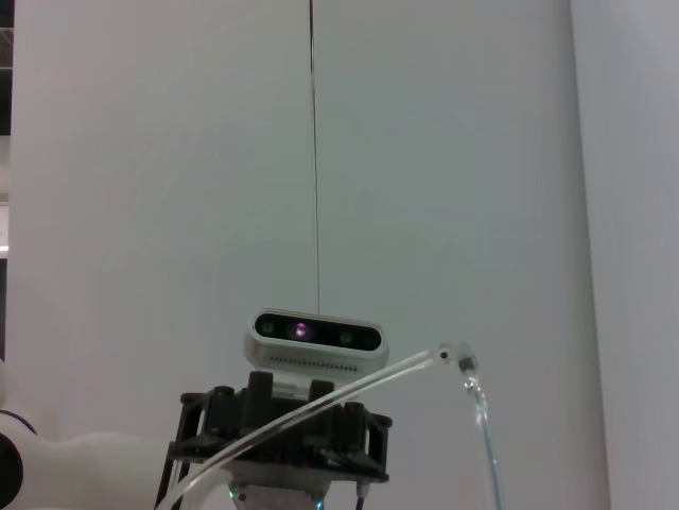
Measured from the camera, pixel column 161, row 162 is 0.83 metres away.
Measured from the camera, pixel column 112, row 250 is 0.82 metres away.
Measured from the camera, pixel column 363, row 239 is 0.85 metres away.
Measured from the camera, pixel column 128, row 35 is 0.84 metres away.
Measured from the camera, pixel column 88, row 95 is 0.83 metres away.
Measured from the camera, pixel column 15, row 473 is 0.44 metres away.
